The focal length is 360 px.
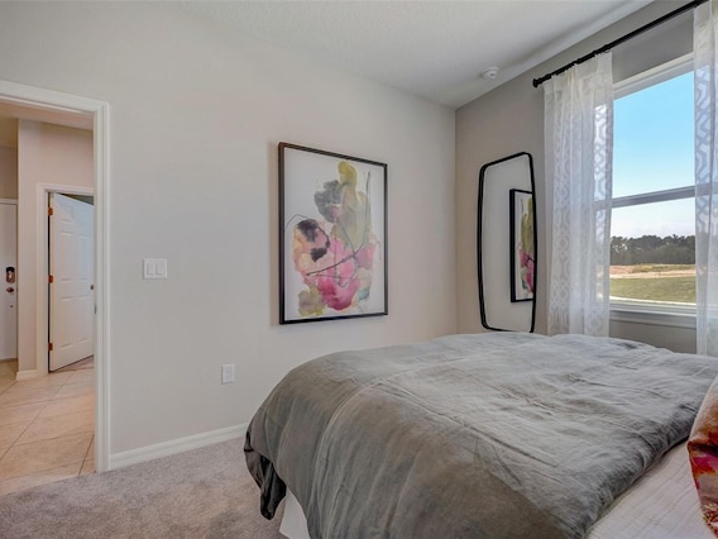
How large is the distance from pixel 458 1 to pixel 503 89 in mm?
1091

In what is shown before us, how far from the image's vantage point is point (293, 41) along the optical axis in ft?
7.95

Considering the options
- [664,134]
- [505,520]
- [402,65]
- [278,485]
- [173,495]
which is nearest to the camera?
[505,520]

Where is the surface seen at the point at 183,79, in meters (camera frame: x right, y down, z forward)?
(-1.08, -1.17, 2.15)

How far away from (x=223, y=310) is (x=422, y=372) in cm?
156

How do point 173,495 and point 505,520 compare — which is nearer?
point 505,520

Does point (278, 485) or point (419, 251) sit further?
point (419, 251)

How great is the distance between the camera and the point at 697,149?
1.84 meters

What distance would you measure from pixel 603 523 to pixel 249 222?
224 centimetres

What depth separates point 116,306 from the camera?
1934 mm

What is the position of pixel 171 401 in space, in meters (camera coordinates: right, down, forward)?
(-1.13, 0.79, 2.10)

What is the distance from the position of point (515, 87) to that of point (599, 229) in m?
1.40

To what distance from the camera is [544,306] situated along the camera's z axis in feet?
8.84

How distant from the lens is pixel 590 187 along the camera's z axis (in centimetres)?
229

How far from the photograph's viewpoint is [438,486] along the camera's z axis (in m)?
0.66

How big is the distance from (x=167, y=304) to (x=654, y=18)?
10.8 feet

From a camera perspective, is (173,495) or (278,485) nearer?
(278,485)

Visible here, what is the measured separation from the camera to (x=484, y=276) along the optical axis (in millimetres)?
3125

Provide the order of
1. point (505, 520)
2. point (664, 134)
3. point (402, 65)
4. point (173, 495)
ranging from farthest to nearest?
1. point (402, 65)
2. point (664, 134)
3. point (173, 495)
4. point (505, 520)

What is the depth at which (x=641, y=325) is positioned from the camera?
218 centimetres

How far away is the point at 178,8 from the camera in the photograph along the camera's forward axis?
2116mm

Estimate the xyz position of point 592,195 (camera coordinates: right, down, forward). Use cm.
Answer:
(147, -47, 228)

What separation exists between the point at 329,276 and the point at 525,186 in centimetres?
167
